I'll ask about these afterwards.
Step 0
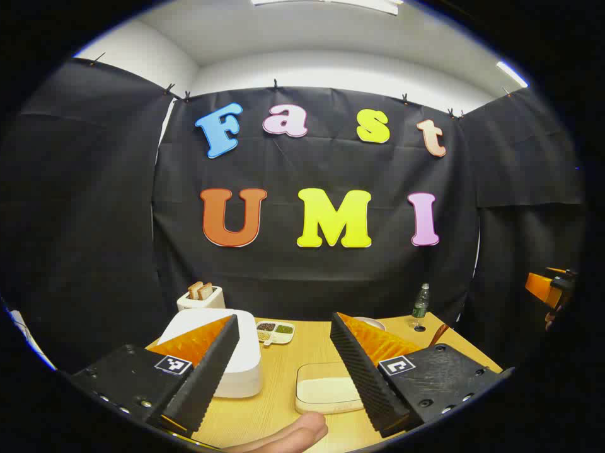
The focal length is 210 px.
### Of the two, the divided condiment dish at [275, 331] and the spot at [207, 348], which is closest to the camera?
the spot at [207, 348]

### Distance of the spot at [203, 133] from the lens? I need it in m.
0.912 metres

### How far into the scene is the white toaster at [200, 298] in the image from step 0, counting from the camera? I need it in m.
0.647 metres

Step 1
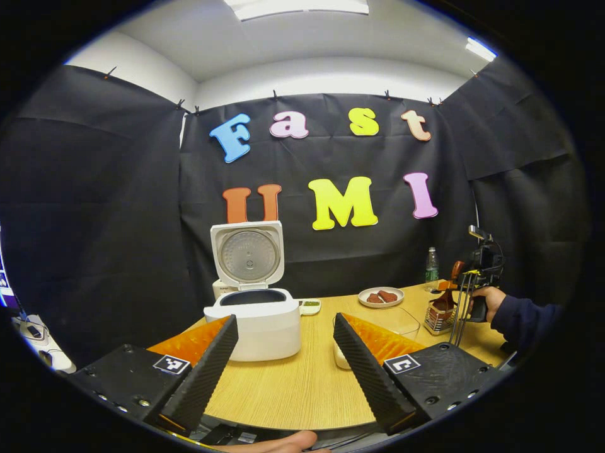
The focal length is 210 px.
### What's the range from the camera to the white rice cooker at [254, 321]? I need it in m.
0.385 metres

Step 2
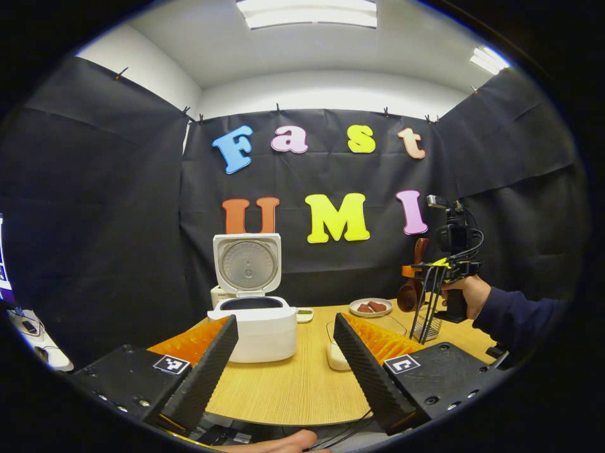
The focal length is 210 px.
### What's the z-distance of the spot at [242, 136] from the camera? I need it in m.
1.183 metres

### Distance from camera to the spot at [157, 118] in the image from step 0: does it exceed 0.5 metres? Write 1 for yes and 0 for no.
1

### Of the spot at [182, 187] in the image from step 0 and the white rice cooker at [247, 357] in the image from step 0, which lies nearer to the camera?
the white rice cooker at [247, 357] in the image from step 0

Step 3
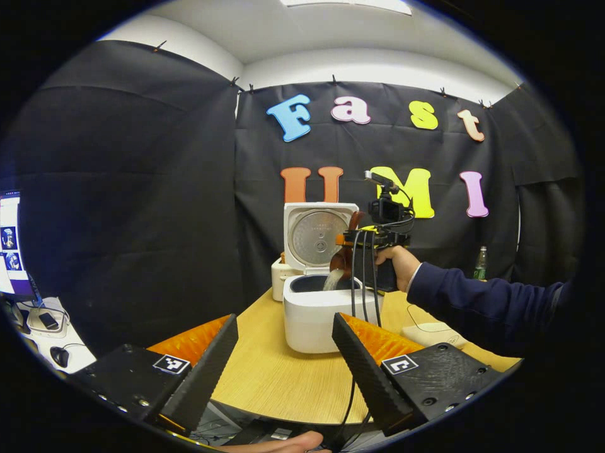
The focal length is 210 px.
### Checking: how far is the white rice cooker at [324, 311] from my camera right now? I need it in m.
0.376 metres

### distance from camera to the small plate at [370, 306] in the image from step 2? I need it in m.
0.833 metres

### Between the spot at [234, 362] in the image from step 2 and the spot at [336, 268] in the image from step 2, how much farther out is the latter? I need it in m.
0.678 metres

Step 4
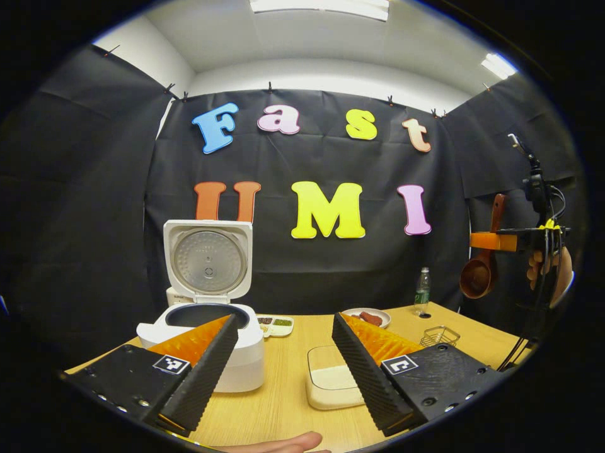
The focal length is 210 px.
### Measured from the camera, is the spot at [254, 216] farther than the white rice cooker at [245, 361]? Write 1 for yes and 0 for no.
1

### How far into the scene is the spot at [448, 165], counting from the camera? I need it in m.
0.934 metres

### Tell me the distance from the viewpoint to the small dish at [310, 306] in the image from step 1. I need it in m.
0.797 metres

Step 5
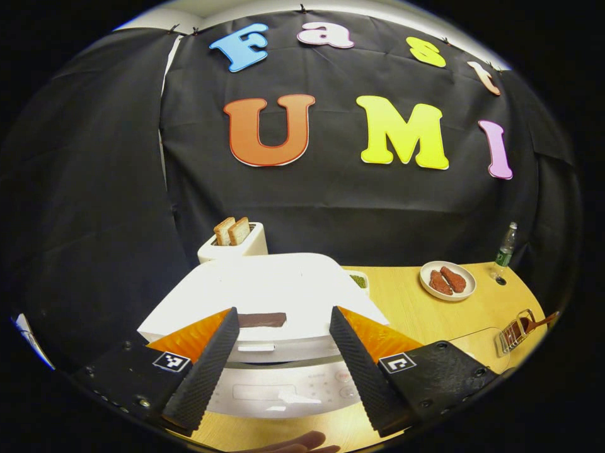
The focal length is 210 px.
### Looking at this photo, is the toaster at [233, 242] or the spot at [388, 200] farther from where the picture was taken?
the spot at [388, 200]

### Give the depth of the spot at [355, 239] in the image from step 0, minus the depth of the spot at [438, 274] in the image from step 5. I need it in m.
0.397 metres

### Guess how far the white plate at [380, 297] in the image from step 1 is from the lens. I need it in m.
0.799 metres

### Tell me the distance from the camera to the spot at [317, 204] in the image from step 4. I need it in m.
0.945 metres

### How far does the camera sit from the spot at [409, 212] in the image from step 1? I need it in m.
1.021 metres

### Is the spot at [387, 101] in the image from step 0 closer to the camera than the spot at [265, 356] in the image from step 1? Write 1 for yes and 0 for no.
0

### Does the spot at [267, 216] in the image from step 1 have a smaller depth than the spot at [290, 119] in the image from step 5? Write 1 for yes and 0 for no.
0

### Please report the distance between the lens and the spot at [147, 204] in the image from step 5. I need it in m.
0.582 metres

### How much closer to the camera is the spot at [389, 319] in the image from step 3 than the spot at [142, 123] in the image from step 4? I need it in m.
0.115 metres

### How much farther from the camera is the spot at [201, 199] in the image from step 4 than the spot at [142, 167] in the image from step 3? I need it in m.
0.299 metres

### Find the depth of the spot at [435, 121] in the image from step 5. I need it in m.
0.534 metres

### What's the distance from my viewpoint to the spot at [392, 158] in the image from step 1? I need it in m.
1.043 metres

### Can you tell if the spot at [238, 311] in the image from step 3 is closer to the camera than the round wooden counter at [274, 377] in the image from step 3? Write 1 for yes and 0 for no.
0

